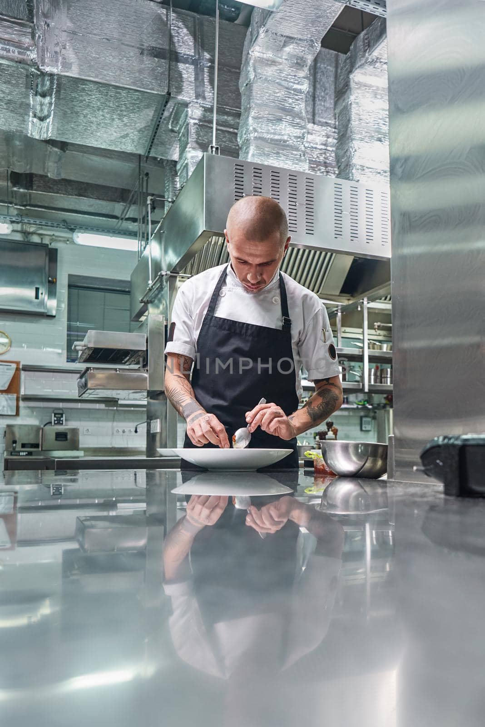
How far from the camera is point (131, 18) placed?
3186 millimetres

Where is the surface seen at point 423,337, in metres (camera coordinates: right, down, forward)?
(0.39, -0.06, 1.19)

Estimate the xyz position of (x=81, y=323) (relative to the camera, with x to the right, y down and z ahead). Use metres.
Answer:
(-1.91, -0.47, 6.46)

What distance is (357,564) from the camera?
0.35 metres

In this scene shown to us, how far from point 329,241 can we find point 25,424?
13.7 feet

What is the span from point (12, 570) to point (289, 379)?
1.49m

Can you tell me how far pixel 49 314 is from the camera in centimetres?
614

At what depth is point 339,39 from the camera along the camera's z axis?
164 inches

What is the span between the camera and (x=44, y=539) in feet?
1.48

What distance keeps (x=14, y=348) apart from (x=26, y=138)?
254cm

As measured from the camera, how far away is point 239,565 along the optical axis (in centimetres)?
34

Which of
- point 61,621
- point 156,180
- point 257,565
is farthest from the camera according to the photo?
point 156,180

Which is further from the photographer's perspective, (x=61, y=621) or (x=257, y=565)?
(x=257, y=565)

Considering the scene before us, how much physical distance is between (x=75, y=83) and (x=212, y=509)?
3.24 meters

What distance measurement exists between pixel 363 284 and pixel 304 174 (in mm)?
1092

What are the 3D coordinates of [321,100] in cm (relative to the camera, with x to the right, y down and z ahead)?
(53, -177, 368)

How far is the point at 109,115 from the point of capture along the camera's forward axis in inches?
138

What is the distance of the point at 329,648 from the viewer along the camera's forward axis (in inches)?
8.1

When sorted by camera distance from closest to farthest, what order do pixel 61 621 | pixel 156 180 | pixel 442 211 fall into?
pixel 61 621
pixel 442 211
pixel 156 180

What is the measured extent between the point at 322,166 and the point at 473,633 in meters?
3.68

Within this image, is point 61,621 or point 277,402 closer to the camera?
point 61,621

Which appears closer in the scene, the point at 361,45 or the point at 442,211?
the point at 442,211

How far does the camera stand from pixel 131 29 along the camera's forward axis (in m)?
3.20
